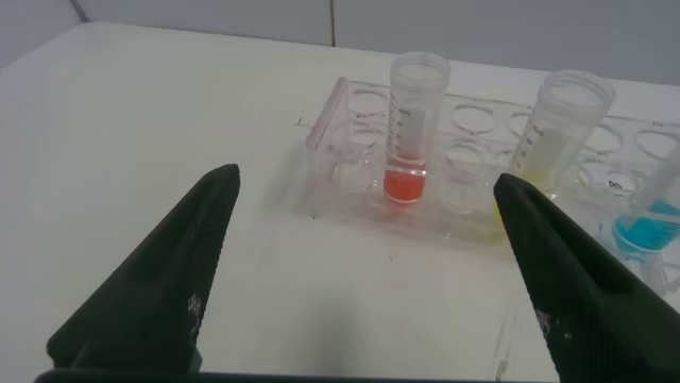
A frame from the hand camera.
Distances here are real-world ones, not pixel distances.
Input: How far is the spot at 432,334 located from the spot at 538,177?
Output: The spot at 538,177 lies at a distance from the spot at 432,334 of about 11.1 cm.
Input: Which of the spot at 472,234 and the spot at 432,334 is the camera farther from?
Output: Of the spot at 472,234 and the spot at 432,334, the more remote from the camera is the spot at 472,234.
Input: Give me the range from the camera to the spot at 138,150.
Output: The distance between the lens and the spot at 138,150 is 32.4 cm.
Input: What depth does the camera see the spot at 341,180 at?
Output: The spot at 341,180 has a depth from the camera of 26.9 cm.
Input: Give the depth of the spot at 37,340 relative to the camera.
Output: The distance between the lens and the spot at 37,340 is 21.5 cm.
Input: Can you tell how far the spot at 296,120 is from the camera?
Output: The spot at 296,120 sits 34.2 cm from the camera.
